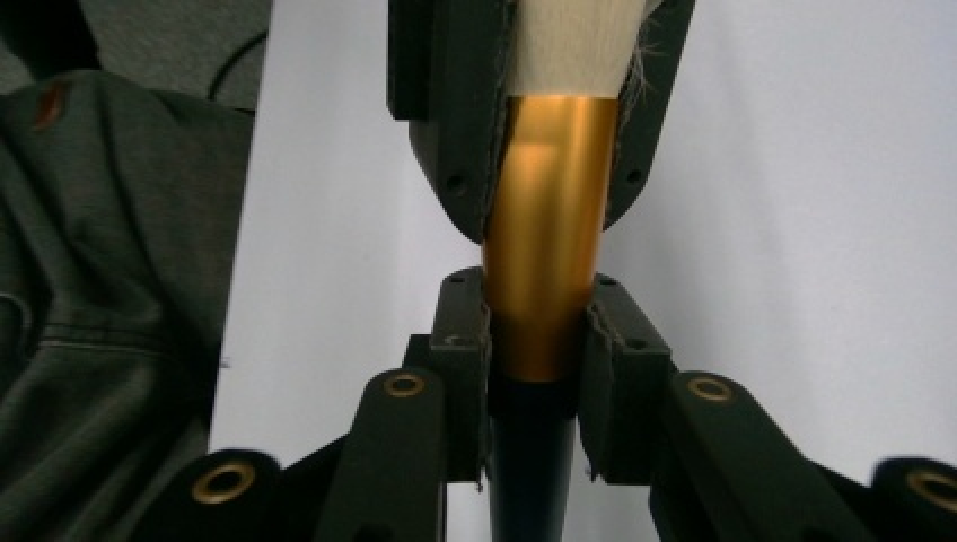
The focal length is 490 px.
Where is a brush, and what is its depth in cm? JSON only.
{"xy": [576, 35], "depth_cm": 6.1}
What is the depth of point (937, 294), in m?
0.21
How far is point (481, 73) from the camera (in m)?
0.06
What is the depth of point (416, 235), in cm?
18.8
